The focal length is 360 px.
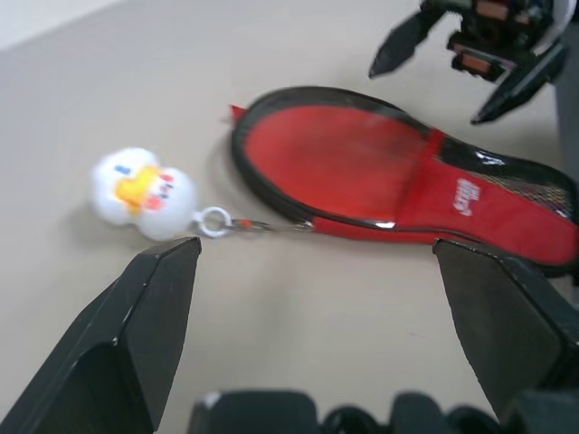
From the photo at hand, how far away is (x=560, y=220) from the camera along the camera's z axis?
0.243m

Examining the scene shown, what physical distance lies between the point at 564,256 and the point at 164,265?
9.93 inches

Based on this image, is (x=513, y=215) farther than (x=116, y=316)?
Yes

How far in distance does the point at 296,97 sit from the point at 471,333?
29.3 centimetres

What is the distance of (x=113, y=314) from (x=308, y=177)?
0.698ft

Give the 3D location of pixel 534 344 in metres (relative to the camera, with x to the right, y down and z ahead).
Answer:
(0.044, 0.023, 0.064)

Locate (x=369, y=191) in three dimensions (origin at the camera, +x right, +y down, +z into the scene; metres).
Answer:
(0.059, -0.018, 0.262)

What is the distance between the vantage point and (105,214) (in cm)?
20.9

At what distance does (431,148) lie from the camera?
0.299 meters

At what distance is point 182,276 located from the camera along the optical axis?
0.292ft

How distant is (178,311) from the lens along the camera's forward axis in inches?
3.30

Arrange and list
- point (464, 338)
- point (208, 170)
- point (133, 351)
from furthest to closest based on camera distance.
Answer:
point (208, 170), point (464, 338), point (133, 351)

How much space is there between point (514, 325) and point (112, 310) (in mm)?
75

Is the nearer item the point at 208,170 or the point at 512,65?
the point at 512,65

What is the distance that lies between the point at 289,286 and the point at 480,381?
0.507ft

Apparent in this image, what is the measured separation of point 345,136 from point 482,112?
0.399 feet

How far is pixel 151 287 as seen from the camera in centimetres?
7.0

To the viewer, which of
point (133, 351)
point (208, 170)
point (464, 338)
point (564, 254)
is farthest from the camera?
point (208, 170)

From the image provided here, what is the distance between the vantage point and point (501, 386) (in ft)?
0.236

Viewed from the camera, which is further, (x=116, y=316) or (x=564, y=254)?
(x=564, y=254)

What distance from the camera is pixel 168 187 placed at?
8.54 inches

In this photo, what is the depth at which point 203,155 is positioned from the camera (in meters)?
0.306

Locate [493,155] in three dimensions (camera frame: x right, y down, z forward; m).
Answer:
(0.167, -0.049, 0.291)
